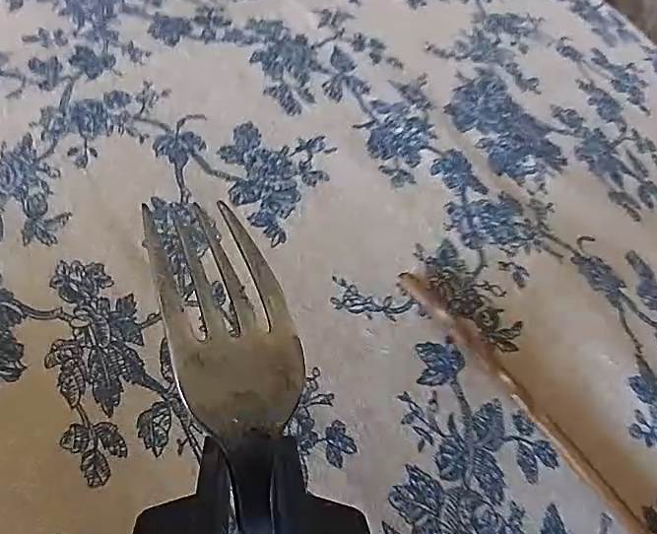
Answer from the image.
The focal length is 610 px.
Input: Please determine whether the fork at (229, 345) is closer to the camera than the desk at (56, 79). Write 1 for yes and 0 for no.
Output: 1
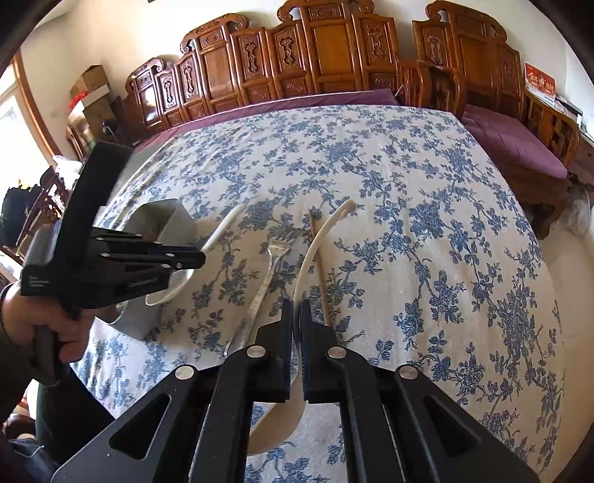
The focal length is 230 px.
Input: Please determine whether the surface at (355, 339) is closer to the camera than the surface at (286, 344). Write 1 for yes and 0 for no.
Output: 0
